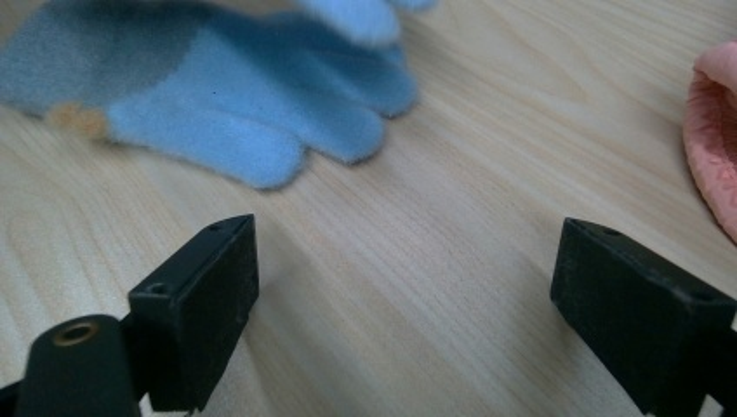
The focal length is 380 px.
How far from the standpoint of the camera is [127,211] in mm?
116

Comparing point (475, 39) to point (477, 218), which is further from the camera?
point (475, 39)

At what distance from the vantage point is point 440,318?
100 millimetres

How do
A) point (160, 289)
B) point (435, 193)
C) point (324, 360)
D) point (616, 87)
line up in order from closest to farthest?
point (160, 289) < point (324, 360) < point (435, 193) < point (616, 87)

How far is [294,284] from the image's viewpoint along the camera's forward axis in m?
0.105

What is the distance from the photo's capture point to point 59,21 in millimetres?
127

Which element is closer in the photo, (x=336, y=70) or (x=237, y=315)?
(x=237, y=315)

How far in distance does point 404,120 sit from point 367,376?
0.274 ft

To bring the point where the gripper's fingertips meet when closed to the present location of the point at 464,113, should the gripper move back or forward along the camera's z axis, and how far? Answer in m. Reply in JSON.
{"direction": "forward", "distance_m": 0.022}

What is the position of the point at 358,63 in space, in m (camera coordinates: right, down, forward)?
(-0.003, -0.052, 0.135)

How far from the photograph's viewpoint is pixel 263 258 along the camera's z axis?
0.357 ft

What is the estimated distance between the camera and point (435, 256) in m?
0.108

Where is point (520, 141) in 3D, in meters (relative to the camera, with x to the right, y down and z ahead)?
(0.052, -0.023, 0.128)

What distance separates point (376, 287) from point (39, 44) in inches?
5.34

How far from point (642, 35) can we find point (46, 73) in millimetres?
221

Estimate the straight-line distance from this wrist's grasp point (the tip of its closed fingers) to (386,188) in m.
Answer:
0.015

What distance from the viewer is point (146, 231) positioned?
11.2 centimetres

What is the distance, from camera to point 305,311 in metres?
0.101

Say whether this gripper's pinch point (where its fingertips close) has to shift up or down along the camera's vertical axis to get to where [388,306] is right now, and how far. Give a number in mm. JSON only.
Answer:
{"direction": "down", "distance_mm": 20}

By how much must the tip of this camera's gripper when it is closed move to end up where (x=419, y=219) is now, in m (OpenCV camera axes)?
(0.007, -0.003, 0.002)

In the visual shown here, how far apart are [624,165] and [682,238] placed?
1.09 inches

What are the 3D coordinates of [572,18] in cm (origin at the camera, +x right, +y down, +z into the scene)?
(8.7, -8.1, 16.0)

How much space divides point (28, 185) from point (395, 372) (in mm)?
128

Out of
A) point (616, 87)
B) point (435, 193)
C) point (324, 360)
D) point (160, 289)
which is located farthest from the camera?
point (616, 87)

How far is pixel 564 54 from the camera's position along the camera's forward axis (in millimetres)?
149

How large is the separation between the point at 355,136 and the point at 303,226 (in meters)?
0.033

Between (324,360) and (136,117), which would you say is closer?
(324,360)
